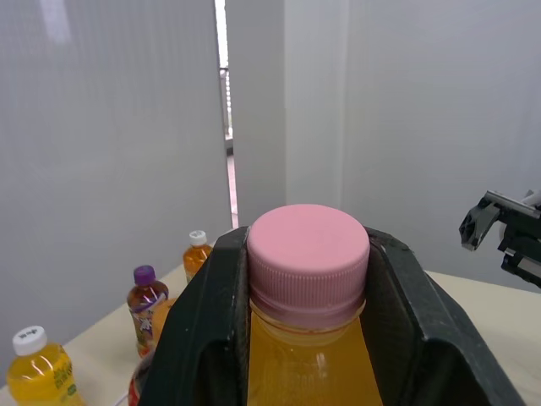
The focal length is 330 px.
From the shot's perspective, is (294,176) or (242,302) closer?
(242,302)

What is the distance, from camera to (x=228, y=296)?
0.064 metres

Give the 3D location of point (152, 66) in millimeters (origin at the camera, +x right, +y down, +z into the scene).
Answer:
(-271, -311, 747)

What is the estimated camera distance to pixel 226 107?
3.120ft

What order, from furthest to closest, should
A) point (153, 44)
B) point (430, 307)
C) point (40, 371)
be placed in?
point (153, 44)
point (40, 371)
point (430, 307)

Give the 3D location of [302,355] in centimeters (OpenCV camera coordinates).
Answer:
(0.8, 3.8, 8.3)

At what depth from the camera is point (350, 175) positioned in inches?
40.99

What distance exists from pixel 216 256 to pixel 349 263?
0.099 ft

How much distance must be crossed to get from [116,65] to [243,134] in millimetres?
376

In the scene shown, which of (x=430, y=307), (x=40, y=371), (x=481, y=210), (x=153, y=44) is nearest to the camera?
(x=430, y=307)

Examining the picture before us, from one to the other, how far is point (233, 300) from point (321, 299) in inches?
0.81

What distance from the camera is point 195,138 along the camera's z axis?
881 millimetres

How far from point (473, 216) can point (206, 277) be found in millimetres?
214

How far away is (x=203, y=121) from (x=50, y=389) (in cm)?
67.9

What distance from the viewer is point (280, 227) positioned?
0.282 ft

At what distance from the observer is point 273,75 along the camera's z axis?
84.3cm

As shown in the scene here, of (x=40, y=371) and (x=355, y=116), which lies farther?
(x=355, y=116)

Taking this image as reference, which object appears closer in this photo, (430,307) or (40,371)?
(430,307)

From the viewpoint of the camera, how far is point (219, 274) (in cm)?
7.1

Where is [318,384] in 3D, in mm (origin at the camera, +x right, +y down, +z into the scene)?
(12, 46, 84)

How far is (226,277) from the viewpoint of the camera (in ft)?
0.228

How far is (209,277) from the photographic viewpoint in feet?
0.231

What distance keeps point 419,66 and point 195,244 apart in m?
0.726
